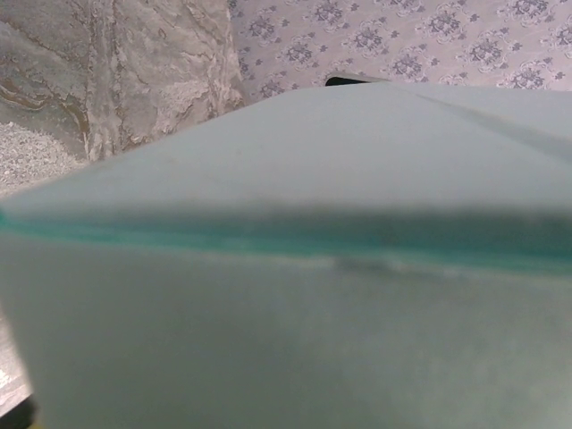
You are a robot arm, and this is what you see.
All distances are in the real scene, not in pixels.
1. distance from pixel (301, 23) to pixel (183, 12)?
25.3 centimetres.
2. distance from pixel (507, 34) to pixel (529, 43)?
3.8 centimetres.
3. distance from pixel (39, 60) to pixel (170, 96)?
16.4 centimetres.
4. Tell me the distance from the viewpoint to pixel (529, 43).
56.6 centimetres.
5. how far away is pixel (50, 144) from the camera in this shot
25.7 centimetres.
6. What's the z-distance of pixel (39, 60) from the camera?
25.5 centimetres.
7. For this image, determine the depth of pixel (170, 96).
41.1 centimetres.
